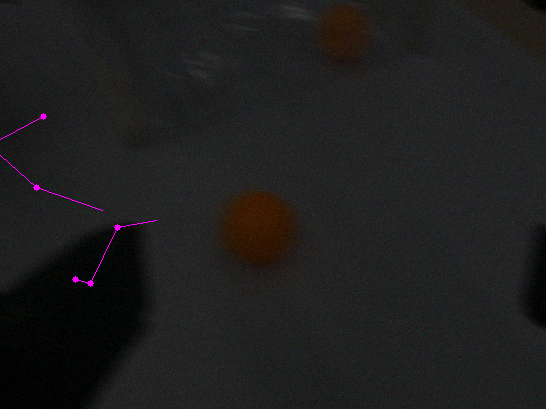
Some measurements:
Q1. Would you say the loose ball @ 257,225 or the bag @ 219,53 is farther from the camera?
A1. the bag

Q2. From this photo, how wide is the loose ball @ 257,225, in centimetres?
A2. 3.8 centimeters

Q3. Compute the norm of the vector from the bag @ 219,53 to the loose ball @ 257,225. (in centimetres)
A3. 19.0 centimeters

